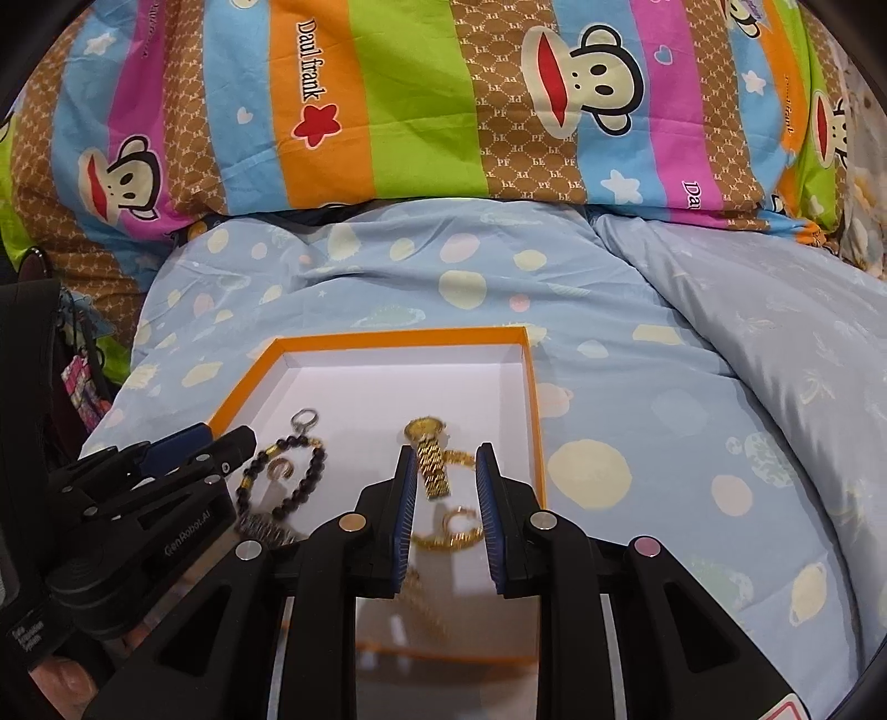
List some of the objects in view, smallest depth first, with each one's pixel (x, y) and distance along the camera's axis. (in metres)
gold chain: [412, 593], 0.130 m
gold bracelet: [449, 541], 0.147 m
black bead bracelet: [252, 526], 0.149 m
gold wristwatch: [424, 432], 0.192 m
white box with orange rim: [364, 389], 0.248 m

